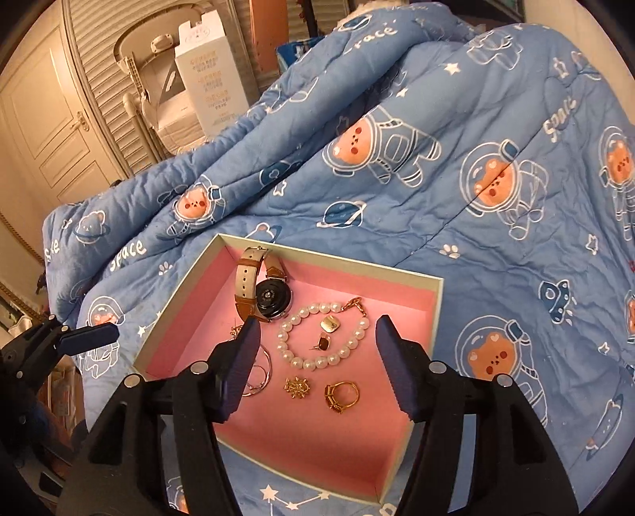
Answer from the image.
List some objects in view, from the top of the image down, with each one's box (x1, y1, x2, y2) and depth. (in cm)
1. pink jewelry box: [134, 235, 443, 504], 14.5 cm
2. brown leather watch: [235, 246, 292, 322], 20.9 cm
3. gold square earring: [320, 315, 341, 333], 19.4 cm
4. gold ring: [325, 381, 360, 414], 15.2 cm

